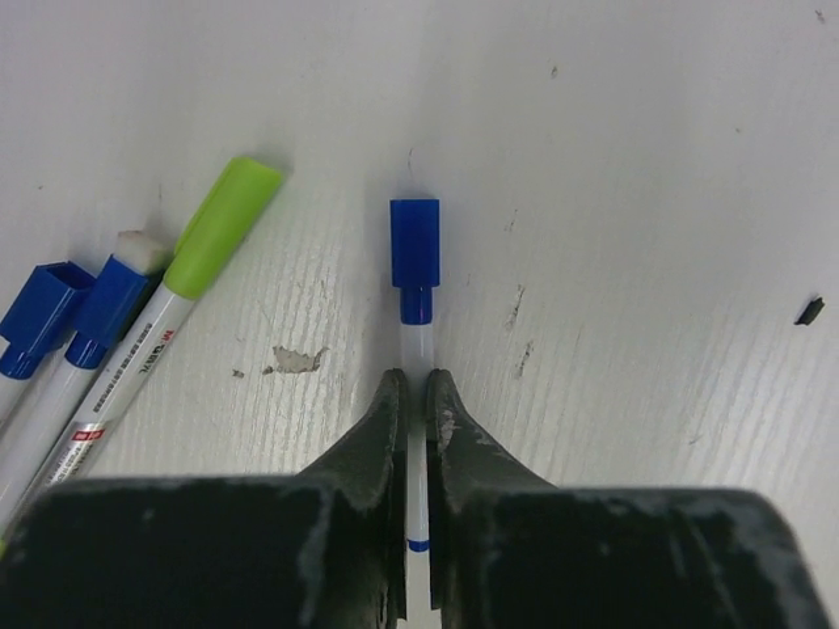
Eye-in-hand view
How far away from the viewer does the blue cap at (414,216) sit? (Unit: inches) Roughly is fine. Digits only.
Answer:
5
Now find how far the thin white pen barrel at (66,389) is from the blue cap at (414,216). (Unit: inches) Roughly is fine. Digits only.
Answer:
4
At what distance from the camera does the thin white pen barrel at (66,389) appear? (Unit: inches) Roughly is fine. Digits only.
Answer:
6
